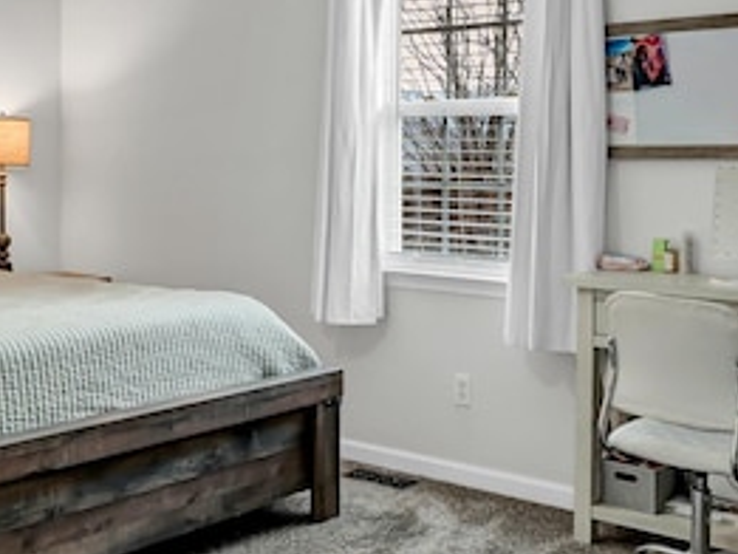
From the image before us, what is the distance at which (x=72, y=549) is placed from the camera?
10.1 ft

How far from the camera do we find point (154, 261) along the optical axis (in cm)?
537

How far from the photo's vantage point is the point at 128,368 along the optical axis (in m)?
3.27

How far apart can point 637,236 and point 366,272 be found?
1052 mm

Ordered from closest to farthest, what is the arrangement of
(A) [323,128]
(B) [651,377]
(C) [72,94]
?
(B) [651,377] → (A) [323,128] → (C) [72,94]

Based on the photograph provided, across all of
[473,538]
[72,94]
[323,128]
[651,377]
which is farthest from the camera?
[72,94]

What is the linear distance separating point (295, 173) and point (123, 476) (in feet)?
6.29

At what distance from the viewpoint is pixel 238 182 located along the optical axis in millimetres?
5023

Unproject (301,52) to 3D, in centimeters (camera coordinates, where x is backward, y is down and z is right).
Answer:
(-475, -93, -28)

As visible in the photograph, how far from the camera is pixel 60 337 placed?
3123 mm

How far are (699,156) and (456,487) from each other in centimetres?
148

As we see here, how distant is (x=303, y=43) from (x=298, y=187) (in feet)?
1.96

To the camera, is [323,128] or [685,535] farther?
[323,128]

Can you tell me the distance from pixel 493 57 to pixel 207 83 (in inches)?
53.5

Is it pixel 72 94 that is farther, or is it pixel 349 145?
pixel 72 94

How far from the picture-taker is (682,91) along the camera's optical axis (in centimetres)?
382

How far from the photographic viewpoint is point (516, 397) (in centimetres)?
429

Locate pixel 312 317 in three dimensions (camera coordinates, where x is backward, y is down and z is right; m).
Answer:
(-4.82, 0.16, -0.24)

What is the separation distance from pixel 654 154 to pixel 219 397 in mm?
1609

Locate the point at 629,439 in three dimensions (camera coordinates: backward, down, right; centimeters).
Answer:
(-324, 42, 67)

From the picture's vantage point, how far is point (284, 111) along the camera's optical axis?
4837mm

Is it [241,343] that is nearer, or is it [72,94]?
[241,343]

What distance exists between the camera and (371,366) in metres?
4.68
